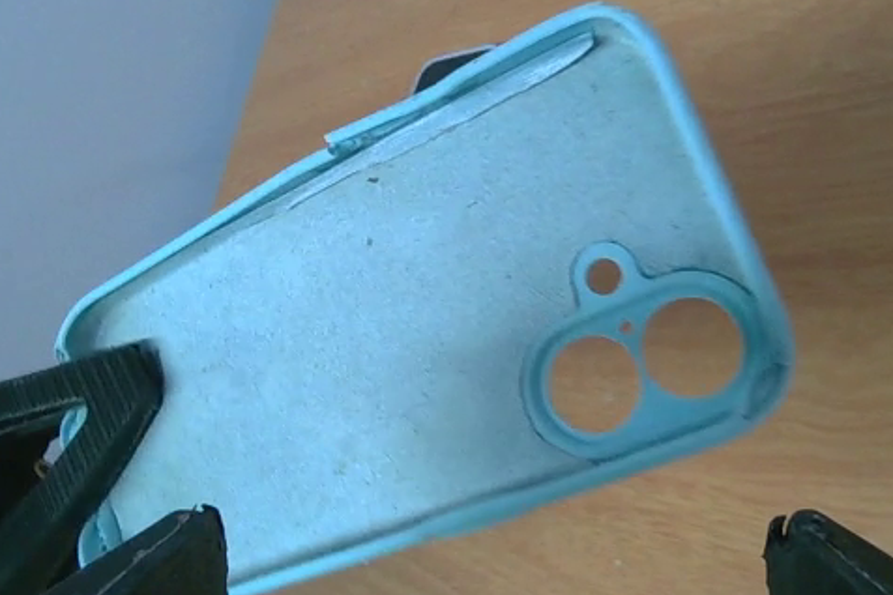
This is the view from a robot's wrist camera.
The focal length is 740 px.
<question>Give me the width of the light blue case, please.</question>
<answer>0.07 m</answer>
